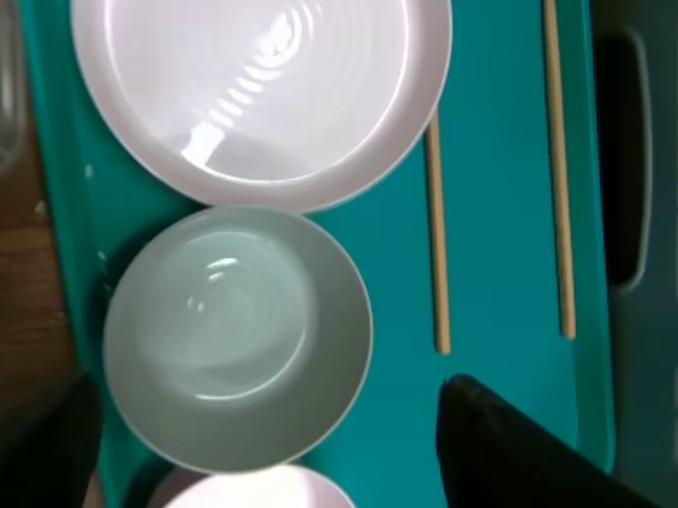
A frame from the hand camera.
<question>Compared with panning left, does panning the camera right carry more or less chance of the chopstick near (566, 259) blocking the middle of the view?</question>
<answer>More</answer>
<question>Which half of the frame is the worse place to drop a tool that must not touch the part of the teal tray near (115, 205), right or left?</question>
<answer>Left</answer>
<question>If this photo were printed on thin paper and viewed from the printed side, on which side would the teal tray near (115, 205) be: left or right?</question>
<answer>Left</answer>
